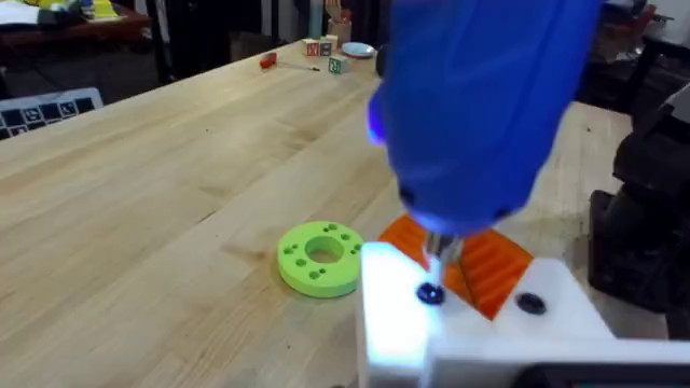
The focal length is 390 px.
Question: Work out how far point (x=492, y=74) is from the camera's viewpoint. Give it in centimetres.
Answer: About 7.7 centimeters from the camera.

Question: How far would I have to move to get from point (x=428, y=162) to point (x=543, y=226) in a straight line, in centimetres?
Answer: Somewhere around 45.2 centimeters.

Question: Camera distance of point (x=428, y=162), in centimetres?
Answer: 9.2 centimeters, roughly.

